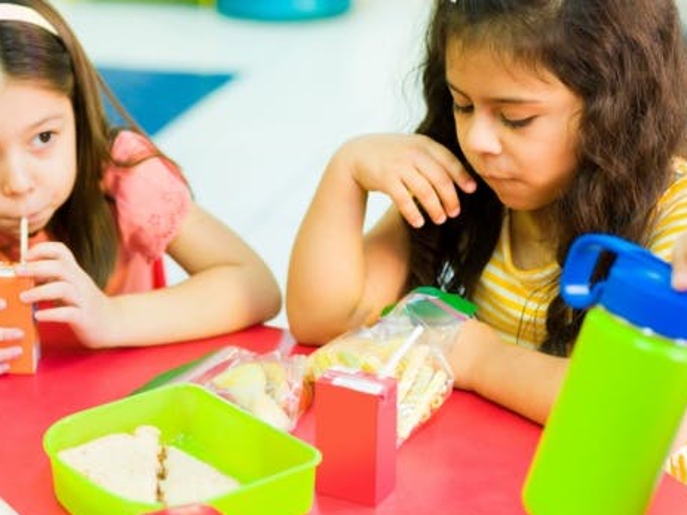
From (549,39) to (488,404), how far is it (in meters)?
0.35

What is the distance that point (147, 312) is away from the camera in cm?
152

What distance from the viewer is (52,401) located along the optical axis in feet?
4.54

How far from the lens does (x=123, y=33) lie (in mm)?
5653

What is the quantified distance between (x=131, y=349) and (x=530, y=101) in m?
0.44

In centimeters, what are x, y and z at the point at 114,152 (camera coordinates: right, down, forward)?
(-26, -12, 179)

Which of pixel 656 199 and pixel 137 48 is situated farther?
pixel 137 48

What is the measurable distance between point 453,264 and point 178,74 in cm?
349

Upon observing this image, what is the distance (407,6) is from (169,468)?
4950 millimetres

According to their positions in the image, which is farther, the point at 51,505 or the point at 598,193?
the point at 598,193

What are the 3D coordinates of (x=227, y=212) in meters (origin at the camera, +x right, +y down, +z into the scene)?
(-0.28, -0.11, 3.79)

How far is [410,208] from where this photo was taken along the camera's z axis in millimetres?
1524

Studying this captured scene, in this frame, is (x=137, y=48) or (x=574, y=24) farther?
(x=137, y=48)

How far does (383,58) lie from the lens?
5283 mm

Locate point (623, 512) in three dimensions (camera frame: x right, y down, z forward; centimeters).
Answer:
(18, 17, 107)

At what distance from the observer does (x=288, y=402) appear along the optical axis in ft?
4.44

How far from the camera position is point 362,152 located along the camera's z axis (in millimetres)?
1590

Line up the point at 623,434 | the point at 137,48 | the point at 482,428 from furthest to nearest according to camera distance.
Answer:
the point at 137,48 → the point at 482,428 → the point at 623,434

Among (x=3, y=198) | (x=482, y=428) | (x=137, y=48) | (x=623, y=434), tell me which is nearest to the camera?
(x=623, y=434)

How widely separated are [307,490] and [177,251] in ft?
2.02

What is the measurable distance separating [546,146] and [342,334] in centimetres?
27

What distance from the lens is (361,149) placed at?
159cm

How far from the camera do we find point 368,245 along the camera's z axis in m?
1.67
